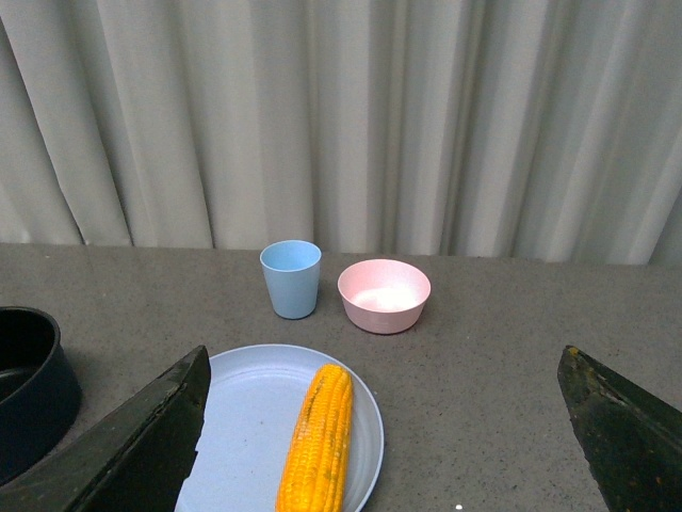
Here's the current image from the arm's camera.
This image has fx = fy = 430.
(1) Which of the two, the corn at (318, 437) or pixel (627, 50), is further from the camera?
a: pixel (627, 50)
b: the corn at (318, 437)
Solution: a
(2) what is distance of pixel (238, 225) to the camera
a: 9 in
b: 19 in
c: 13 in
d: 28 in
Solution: d
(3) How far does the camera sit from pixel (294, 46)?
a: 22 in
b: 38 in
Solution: a
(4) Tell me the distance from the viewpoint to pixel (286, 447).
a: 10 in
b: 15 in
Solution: b
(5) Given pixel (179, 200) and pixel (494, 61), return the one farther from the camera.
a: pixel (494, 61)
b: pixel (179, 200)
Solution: b
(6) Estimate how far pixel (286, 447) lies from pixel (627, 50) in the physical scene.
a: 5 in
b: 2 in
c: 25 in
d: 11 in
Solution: c
